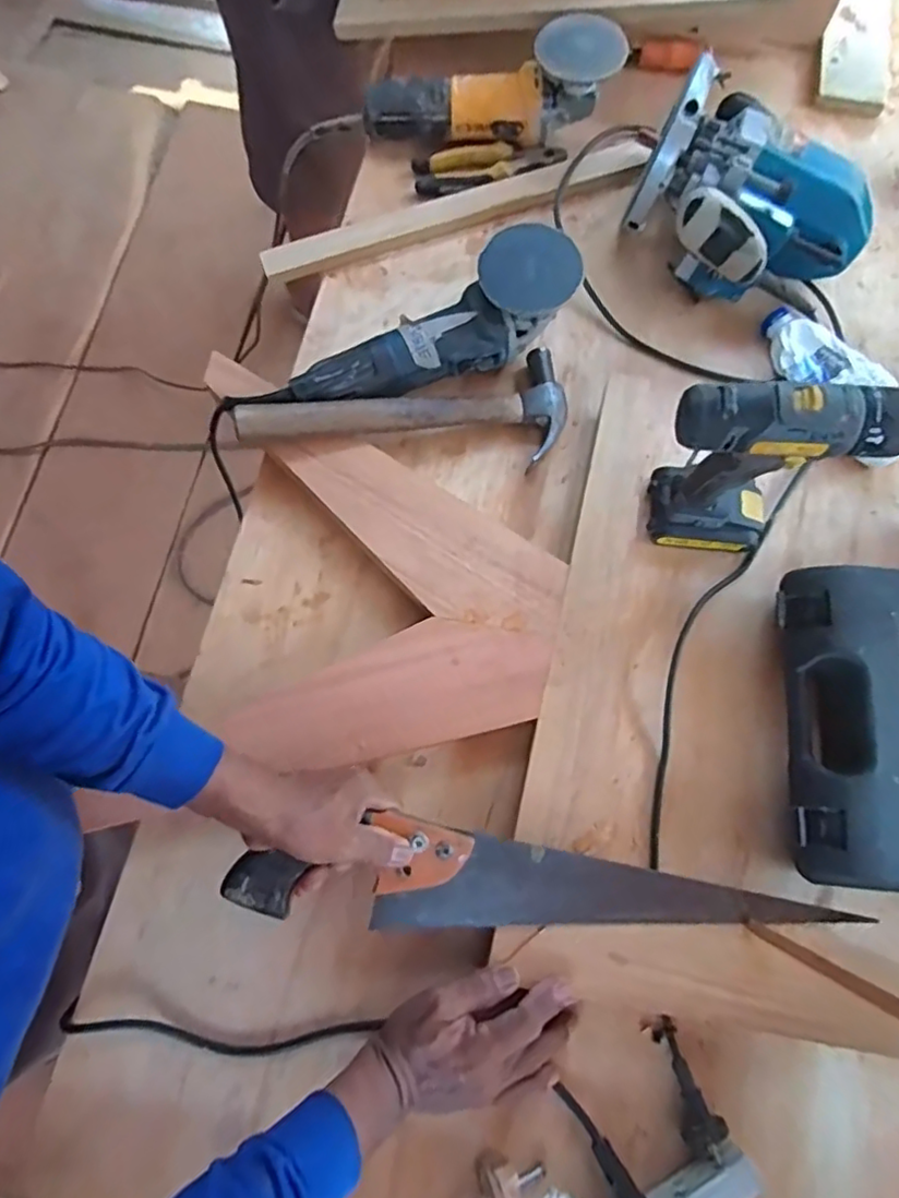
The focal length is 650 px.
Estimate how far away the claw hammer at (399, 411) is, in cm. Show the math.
Edge pixels: (240, 443), (560, 384)
Real span across the line of sight ≈ 32.6 cm
Span in pixels = √((560 − 240)² + (443 − 384)²) = 325 px
Depth = focal length × real span ÷ span in pixels = 650 × 32.6 ÷ 325 = 65.2 cm
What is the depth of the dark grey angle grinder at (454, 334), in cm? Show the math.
Edge pixels: (295, 402), (546, 225)
Real span across the line of sight ≈ 30.8 cm
Span in pixels = √((546 − 295)² + (402 − 225)²) = 307 px
Depth = focal length × real span ÷ span in pixels = 650 × 30.8 ÷ 307 = 65.2 cm
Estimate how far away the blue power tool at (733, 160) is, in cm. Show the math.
Edge pixels: (664, 123), (850, 266)
Real span across the line of sight ≈ 24.2 cm
Span in pixels = √((850 − 664)² + (266 − 123)²) = 235 px
Depth = focal length × real span ÷ span in pixels = 650 × 24.2 ÷ 235 = 66.9 cm
